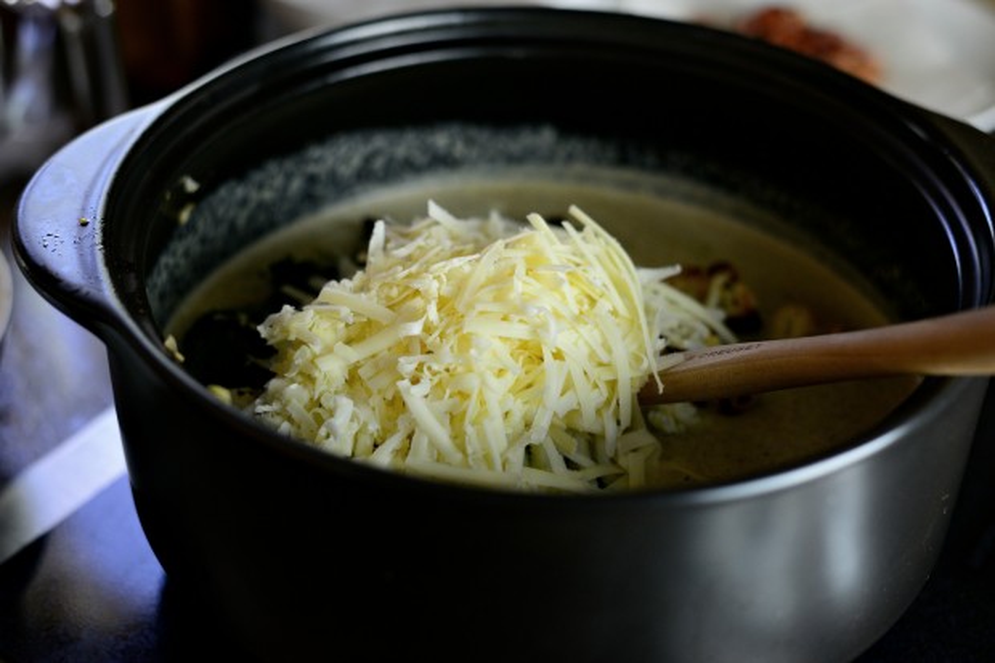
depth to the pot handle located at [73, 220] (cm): 51.2
